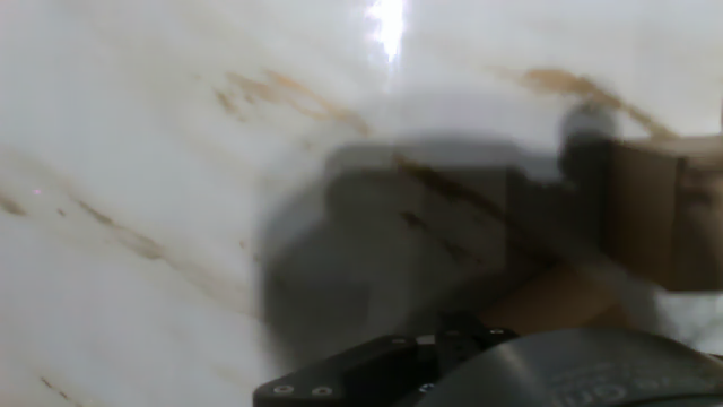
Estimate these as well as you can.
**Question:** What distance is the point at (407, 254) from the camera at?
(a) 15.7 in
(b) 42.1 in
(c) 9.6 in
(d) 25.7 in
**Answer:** (c)

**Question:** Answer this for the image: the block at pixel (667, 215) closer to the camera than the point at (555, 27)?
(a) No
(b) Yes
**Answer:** (b)

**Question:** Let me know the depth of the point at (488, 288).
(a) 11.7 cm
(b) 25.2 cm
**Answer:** (b)

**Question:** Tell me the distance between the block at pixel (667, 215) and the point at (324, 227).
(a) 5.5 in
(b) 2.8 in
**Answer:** (a)

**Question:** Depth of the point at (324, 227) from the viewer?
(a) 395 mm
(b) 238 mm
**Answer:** (b)

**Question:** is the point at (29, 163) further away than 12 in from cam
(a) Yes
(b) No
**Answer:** (b)

